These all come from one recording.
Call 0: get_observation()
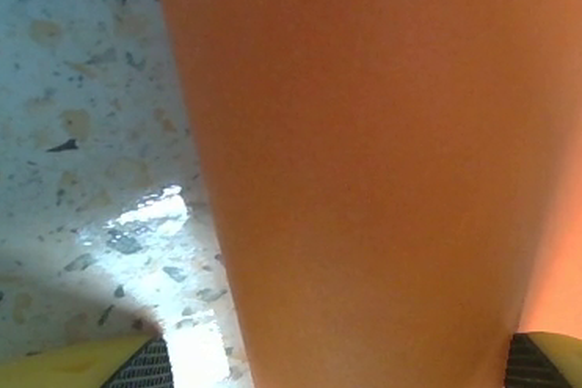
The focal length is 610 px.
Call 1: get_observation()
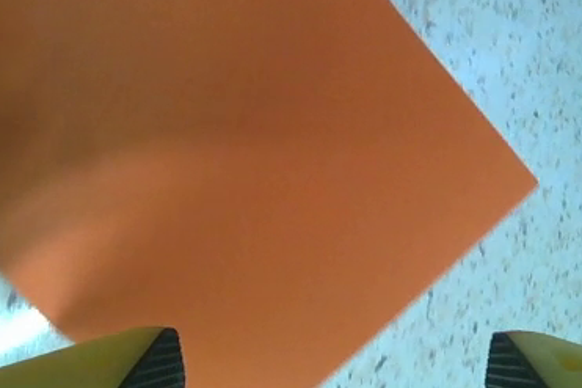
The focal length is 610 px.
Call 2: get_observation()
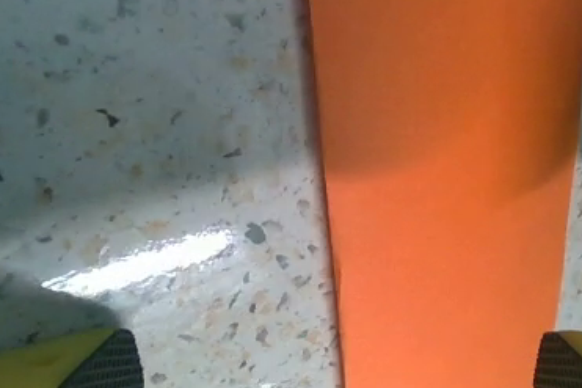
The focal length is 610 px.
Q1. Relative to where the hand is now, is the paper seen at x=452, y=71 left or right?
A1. right

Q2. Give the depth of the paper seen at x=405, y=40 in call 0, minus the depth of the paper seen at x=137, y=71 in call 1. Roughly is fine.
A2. -0.04 m

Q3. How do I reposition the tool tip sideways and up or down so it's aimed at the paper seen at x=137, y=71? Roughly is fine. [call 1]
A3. left 0.04 m, up 0.03 m

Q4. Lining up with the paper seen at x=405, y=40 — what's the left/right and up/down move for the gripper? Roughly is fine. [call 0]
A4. right 0.01 m, up 0.05 m

